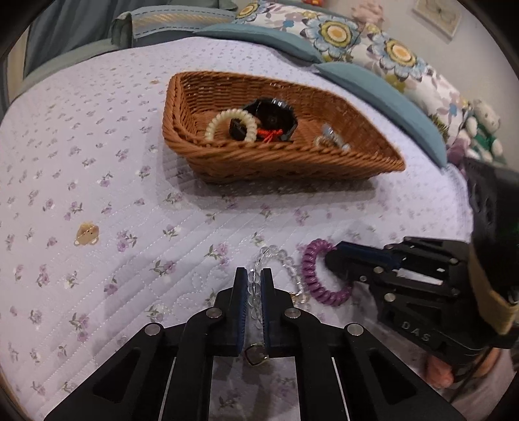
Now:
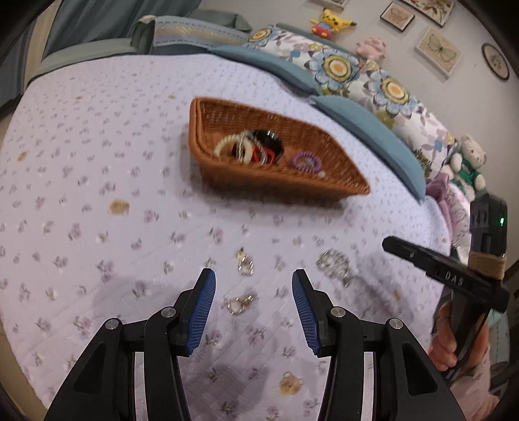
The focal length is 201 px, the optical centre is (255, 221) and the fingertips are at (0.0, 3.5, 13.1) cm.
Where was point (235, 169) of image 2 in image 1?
[235, 154]
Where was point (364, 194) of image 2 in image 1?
[400, 169]
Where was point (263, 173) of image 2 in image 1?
[274, 154]
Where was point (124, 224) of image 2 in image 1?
[94, 258]
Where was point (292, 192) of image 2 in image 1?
[313, 176]
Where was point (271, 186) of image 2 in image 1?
[287, 170]
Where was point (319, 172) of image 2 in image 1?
[343, 146]
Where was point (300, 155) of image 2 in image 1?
[317, 128]
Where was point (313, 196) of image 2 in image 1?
[340, 177]
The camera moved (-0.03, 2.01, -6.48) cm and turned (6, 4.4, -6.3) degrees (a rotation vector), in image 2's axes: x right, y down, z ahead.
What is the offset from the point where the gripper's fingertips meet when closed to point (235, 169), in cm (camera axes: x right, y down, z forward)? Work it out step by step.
In image 1: (235, 154)
Lens distortion: small
Corrected for the turn = (235, 154) rotated by (-6, -4.4, 6.3) degrees = (226, 174)
Parallax in x = 226 - 235 = -9 px, too small to triangulate
Depth ~ 19.0 cm
Right of the camera = (x - centre x) * depth / focal length = (235 - 255) * 19.0 / 201 = -1.9 cm
Down from the camera = (y - centre y) * depth / focal length = (169 - 221) * 19.0 / 201 = -4.9 cm
From the fingertips = (right, down, depth) - fingertips = (-1.9, -4.9, 19.0) - (0.0, 3.5, 13.1) = (-1.9, -8.4, 5.9) cm
Is that point where the fingertips would close? no
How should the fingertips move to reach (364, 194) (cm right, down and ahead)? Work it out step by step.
In image 1: (400, 169)
Lens distortion: too large to triangulate
Depth ~ 28.0 cm
Right of the camera ~ 17.1 cm
Down from the camera ~ -4.3 cm
From the fingertips = (right, down, depth) - fingertips = (17.1, -4.3, 28.0) - (0.0, 3.5, 13.1) = (17.1, -7.8, 14.9) cm
Is that point where the fingertips would close? no
